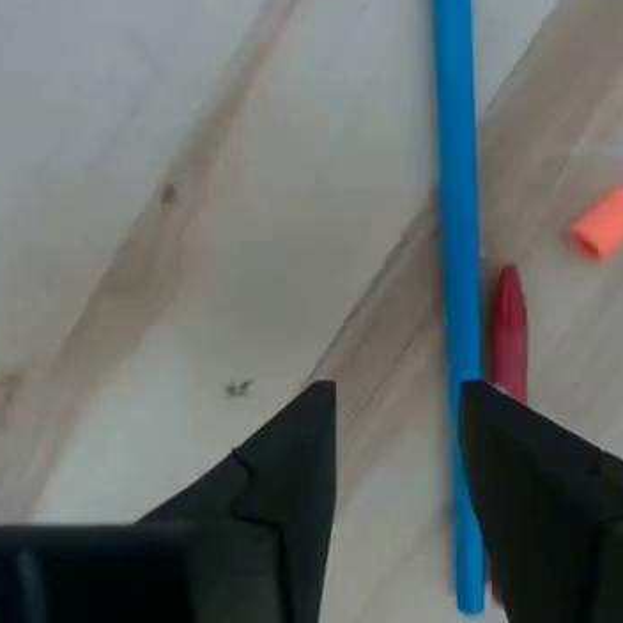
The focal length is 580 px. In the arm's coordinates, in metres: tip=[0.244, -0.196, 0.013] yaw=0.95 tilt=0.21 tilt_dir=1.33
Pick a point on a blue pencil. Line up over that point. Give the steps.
Blue pencil: pixel (459, 133)
Spot straight below the gripper: (376, 372)
Offset right in the picture ~ 0.015 m
Offset up in the picture ~ 0.051 m
Picture right, in the arm's axes = (cos(yaw), sin(yaw)) = (cos(0.95), sin(0.95)) = (0.582, 0.813)
Picture up, in the arm's axes = (-sin(yaw), cos(yaw)) = (-0.813, 0.582)
Move = offset right * picture right + offset up * picture up = 0.015 * (0.582, 0.813) + 0.051 * (-0.813, 0.582) = (-0.033, 0.042) m
Target = tip + move = (0.244, -0.196) + (-0.033, 0.042) = (0.211, -0.154) m
Distance to move = sqrt((-0.033)**2 + 0.042**2) = 0.053 m
Lined up before the move (within 0.02 m)? 0.053 >= 0.02, so no
